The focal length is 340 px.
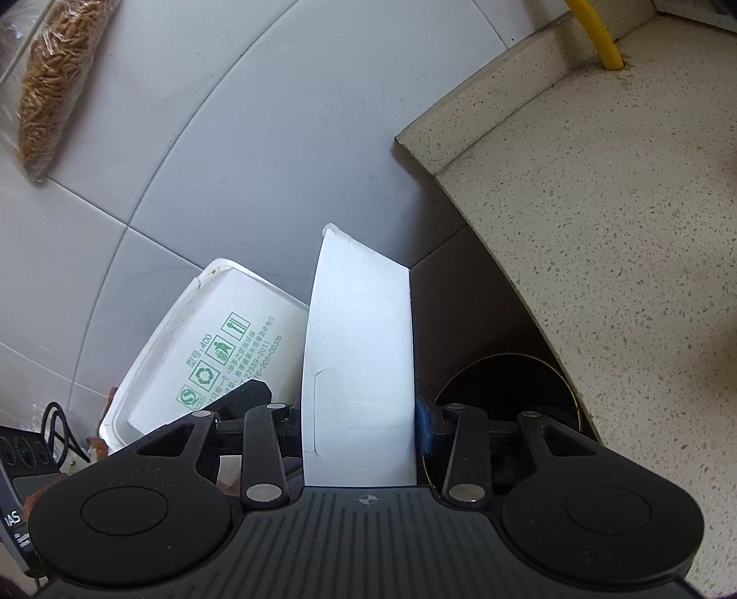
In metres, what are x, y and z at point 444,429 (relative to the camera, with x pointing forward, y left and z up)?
(0.094, -0.021, -0.034)

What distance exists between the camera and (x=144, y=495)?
0.048 metres

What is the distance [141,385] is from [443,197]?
277mm

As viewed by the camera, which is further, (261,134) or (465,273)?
(465,273)

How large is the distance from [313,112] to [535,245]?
17.5 centimetres

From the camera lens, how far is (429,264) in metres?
0.341

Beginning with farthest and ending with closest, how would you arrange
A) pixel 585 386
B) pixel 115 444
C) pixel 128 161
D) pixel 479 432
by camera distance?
pixel 128 161 > pixel 115 444 > pixel 585 386 > pixel 479 432

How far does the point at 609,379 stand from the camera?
11.2 centimetres

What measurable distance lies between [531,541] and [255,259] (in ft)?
0.991

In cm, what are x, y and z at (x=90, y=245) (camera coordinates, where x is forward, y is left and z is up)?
(24.0, 26.3, 6.1)

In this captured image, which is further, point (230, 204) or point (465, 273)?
point (465, 273)

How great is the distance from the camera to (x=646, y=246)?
0.390 feet

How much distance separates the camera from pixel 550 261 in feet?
0.509

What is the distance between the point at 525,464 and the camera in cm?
6.9

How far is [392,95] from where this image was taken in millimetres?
216

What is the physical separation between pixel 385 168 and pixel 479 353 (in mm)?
313

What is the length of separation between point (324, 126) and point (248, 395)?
0.628ft

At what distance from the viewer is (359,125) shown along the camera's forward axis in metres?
0.230

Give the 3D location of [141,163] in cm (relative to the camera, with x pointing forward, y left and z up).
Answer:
(20.7, 17.9, 11.5)

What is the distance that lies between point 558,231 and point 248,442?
0.169 metres

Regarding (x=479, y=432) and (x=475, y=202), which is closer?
(x=479, y=432)

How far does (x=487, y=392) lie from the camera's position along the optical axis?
48.2 centimetres

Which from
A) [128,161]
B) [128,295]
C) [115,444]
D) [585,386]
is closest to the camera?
[585,386]
